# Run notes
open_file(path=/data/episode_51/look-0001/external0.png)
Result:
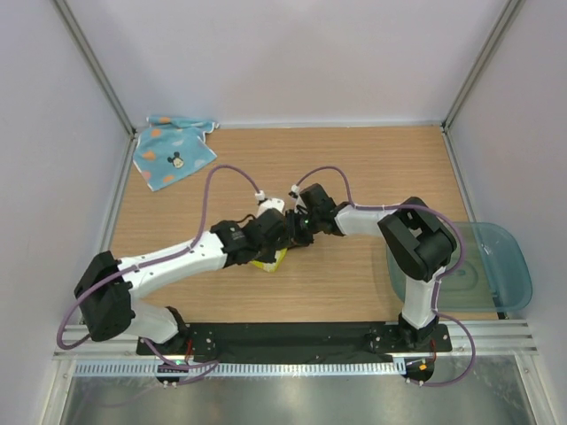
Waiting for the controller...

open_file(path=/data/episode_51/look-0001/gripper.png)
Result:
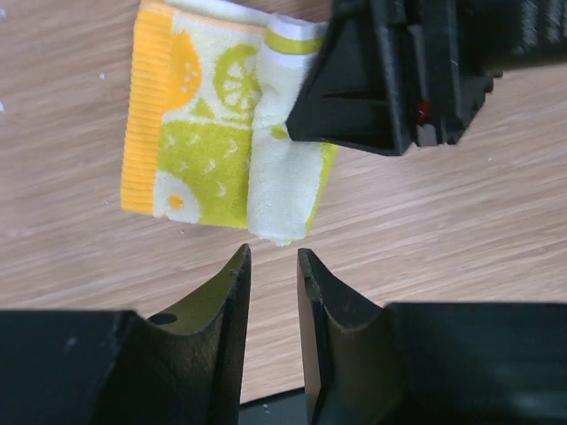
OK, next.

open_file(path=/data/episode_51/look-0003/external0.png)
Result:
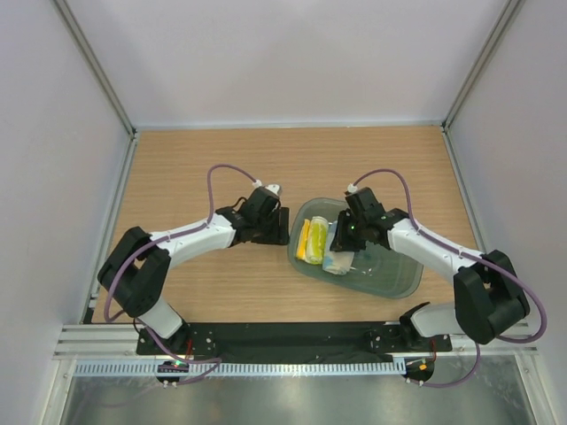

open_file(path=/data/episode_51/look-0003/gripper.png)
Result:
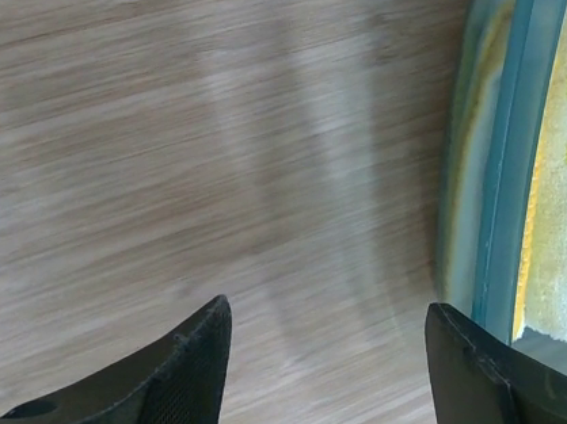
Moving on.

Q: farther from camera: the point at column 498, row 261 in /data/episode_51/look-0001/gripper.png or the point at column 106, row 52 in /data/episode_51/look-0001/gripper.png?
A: the point at column 498, row 261 in /data/episode_51/look-0001/gripper.png
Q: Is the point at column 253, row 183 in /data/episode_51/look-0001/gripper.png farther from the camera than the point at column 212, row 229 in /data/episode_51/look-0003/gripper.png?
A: yes
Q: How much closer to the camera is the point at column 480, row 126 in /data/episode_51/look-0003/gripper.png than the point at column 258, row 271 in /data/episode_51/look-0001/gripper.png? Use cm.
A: 9.8 cm
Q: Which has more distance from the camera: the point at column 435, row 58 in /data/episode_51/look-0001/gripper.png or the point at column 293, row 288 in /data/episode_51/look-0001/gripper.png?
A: the point at column 293, row 288 in /data/episode_51/look-0001/gripper.png
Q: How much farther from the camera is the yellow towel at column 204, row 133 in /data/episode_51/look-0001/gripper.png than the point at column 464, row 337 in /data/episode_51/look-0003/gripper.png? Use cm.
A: 10.5 cm
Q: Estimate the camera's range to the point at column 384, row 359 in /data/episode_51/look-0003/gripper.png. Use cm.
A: 21.7 cm
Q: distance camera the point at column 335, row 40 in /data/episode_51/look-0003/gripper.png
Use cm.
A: 17.9 cm
